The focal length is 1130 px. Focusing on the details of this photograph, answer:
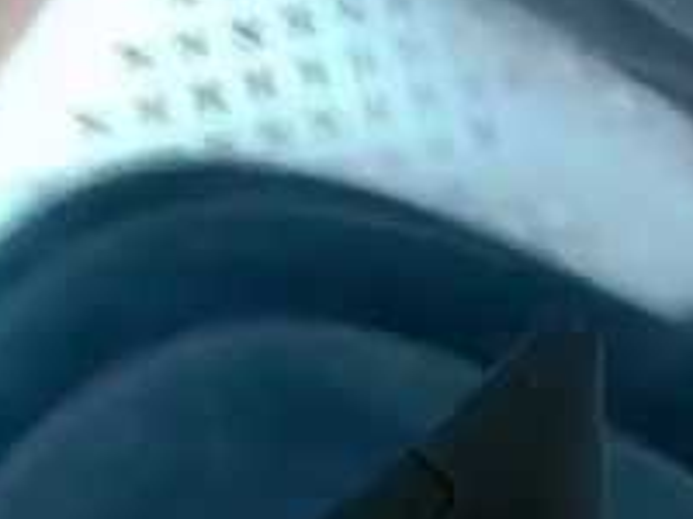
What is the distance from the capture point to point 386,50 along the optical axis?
24.5 centimetres

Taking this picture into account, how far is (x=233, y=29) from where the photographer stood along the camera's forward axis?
24.4 cm

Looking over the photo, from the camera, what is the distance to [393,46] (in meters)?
0.245

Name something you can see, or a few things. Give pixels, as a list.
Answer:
- dark blue caps (209, 427)

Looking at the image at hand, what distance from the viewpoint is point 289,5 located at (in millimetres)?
244
